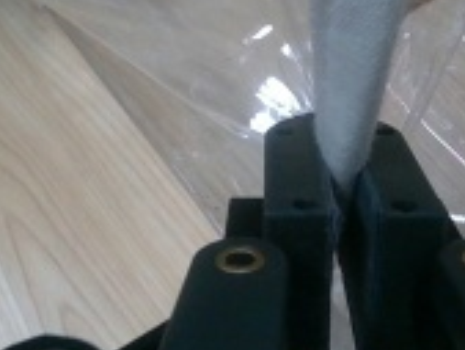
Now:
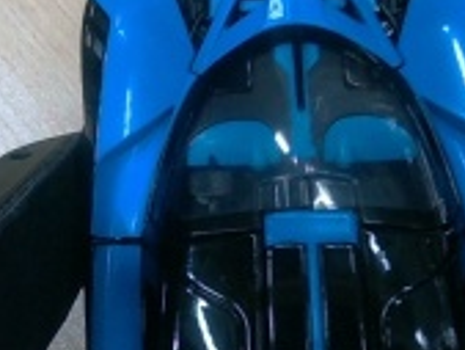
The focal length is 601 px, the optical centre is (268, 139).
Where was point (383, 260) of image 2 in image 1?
out of view
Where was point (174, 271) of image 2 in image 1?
out of view
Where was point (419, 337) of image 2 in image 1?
out of view
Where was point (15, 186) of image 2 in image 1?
on the gripper
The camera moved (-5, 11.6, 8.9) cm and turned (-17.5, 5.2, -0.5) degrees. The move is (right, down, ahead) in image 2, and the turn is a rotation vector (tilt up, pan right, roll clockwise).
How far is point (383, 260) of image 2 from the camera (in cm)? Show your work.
In image 1: out of view, so can't triangulate
Estimated depth ≈ 7.1 cm
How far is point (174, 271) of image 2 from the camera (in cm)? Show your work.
In image 1: out of view, so can't triangulate
Estimated depth ≈ 7.2 cm
